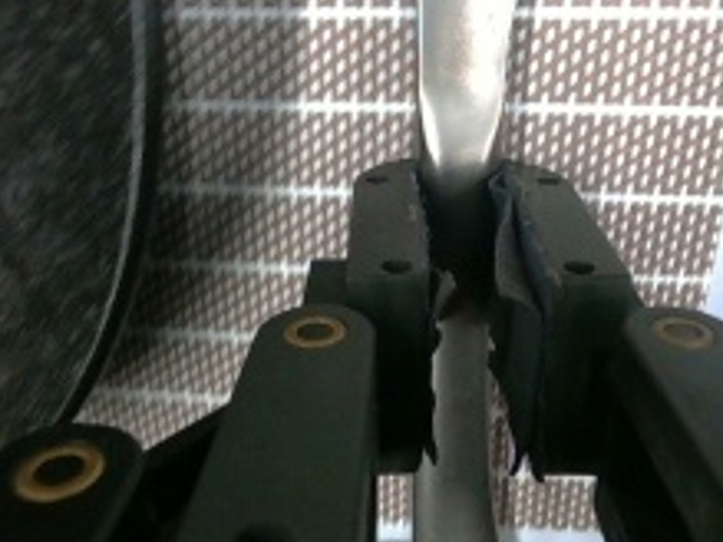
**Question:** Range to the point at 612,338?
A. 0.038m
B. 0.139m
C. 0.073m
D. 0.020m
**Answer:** C

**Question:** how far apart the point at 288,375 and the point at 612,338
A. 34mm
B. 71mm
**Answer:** A

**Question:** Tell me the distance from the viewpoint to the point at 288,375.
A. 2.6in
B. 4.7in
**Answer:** A

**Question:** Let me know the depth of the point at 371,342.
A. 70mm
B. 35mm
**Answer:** A

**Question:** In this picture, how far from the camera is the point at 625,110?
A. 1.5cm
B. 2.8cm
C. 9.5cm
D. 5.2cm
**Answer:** C

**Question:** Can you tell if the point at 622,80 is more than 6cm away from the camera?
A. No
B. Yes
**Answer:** B

